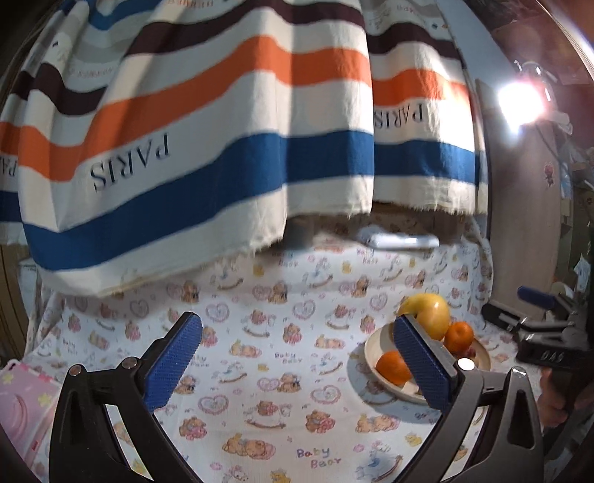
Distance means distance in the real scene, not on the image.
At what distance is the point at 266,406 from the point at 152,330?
21.4 cm

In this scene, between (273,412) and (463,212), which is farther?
(463,212)

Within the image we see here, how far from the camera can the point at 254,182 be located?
0.675 feet

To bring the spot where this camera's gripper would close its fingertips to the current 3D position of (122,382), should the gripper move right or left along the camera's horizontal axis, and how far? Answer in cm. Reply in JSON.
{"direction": "left", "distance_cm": 5.7}

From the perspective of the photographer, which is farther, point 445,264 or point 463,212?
point 445,264

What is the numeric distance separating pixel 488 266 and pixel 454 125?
1.094ft

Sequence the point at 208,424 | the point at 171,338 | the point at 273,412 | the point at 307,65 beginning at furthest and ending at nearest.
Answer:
the point at 307,65, the point at 273,412, the point at 208,424, the point at 171,338

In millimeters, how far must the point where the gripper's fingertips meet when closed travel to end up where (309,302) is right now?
219

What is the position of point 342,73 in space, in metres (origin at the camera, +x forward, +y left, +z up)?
(0.240, -0.064, 0.238)

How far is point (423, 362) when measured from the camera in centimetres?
7.2

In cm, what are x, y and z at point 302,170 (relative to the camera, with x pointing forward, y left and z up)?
(28.3, -0.8, 10.0)

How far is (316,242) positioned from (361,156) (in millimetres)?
183

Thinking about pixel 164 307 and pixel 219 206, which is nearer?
pixel 219 206

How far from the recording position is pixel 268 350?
315 millimetres

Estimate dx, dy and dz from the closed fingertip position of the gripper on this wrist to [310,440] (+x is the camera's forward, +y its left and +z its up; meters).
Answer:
(0.031, -0.014, -0.150)

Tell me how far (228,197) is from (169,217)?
84 millimetres

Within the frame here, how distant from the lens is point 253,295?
1.059ft

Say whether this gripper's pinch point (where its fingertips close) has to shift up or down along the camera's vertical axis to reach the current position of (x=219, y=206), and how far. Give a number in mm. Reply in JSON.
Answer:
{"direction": "up", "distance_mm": 77}

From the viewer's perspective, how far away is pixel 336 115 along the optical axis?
0.835 feet

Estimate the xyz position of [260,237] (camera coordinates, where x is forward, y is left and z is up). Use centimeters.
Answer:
(21.6, 3.4, 1.1)

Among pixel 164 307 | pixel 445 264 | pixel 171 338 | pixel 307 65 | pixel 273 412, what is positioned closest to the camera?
pixel 171 338

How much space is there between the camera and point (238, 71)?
197 millimetres

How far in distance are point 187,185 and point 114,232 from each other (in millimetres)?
118

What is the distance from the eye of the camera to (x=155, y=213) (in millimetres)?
231

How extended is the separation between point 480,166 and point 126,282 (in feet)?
1.96

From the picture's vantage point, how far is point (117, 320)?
273mm

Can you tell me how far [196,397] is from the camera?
0.21 metres
